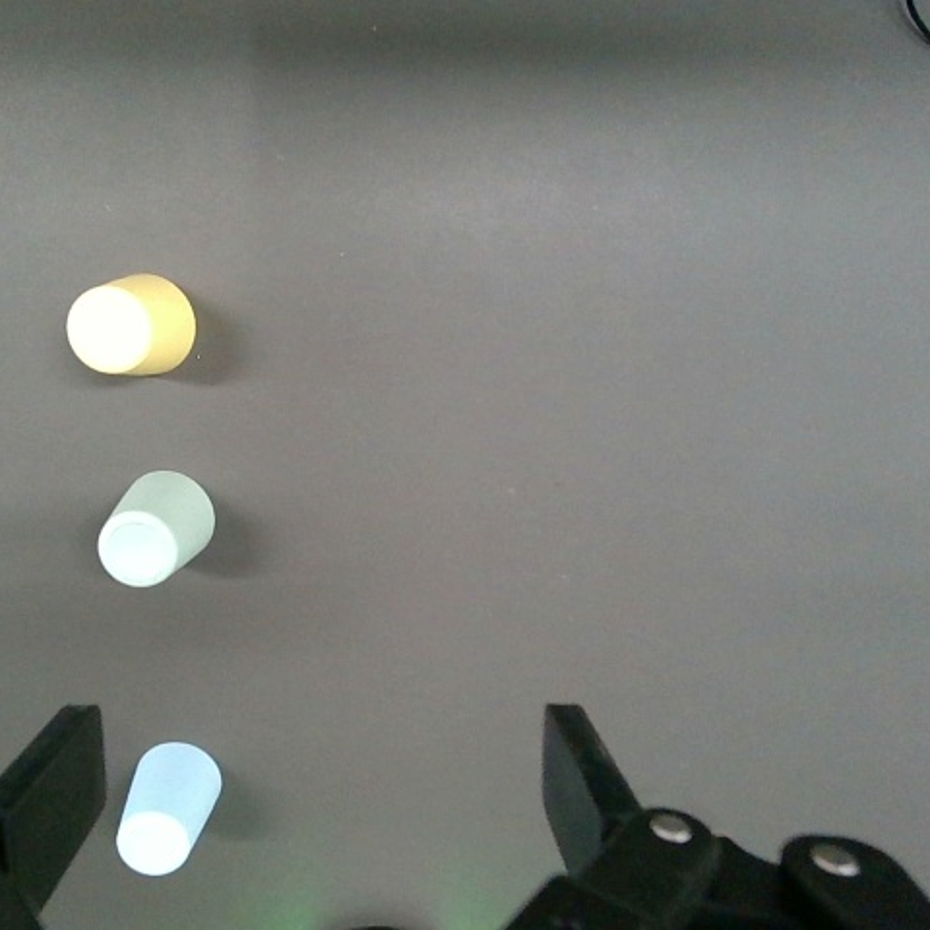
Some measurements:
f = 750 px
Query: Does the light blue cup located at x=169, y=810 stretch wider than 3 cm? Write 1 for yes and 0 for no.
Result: 1
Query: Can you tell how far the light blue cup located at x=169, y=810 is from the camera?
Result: About 580 mm.
